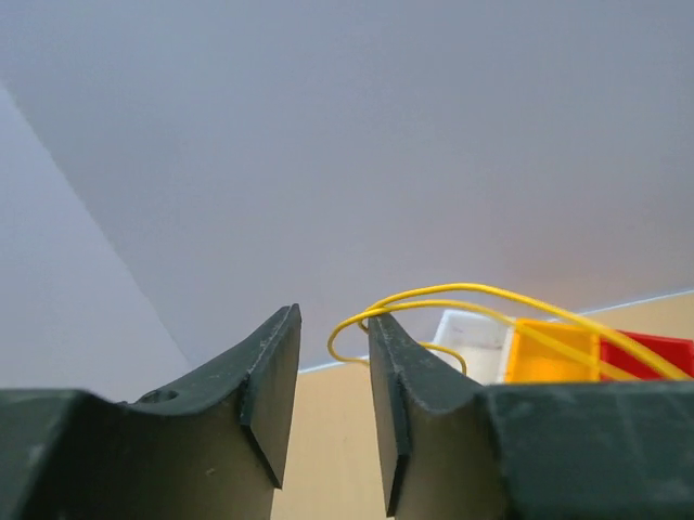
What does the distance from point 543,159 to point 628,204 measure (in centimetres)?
17.6

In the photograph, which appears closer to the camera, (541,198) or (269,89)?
(269,89)

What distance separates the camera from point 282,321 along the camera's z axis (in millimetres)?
123

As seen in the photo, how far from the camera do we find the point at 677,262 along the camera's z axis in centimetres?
73.8

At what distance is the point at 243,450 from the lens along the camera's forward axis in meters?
0.072

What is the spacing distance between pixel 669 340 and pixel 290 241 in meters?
0.578

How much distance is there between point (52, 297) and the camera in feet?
1.608

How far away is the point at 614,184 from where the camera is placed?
64.3cm

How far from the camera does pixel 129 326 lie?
2.048 ft

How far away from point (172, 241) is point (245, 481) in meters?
0.631

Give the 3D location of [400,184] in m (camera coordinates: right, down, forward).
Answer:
(0.074, -0.119, 0.619)

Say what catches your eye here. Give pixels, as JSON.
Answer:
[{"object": "yellow cable", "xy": [488, 293]}]

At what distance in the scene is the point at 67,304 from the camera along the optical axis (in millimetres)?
512

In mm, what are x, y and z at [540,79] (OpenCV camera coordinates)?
(248, -243, 548)

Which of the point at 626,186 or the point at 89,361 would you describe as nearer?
the point at 89,361

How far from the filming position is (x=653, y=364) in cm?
61.8

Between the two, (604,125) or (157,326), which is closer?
(604,125)

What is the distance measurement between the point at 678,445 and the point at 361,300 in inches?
27.85
